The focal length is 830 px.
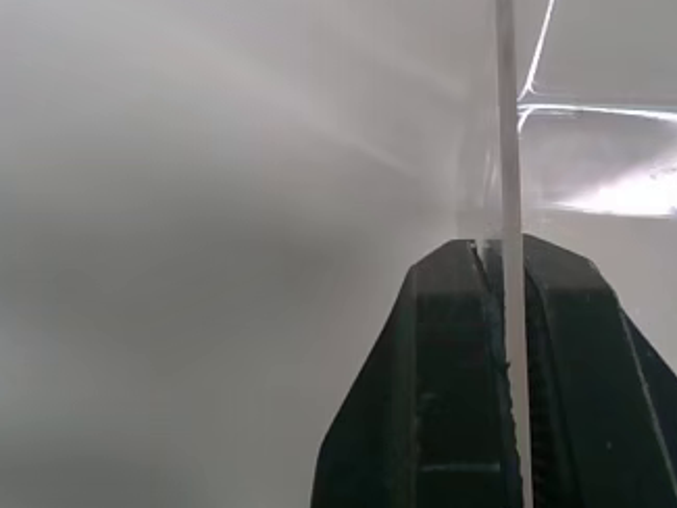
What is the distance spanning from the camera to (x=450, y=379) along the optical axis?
67 mm

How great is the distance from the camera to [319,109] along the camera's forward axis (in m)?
0.184

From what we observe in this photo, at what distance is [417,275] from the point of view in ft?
0.262

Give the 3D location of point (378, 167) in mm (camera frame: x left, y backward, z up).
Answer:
(-9, -174, 19)

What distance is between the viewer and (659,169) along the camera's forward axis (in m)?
0.155

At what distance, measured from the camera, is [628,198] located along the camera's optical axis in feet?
0.504

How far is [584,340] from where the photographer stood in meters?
0.069

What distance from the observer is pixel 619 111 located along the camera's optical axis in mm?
160

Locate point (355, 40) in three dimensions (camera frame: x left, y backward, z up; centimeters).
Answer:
(-0.4, -19.0, 5.0)

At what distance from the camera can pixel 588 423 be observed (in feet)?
0.204

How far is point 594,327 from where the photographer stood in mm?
70
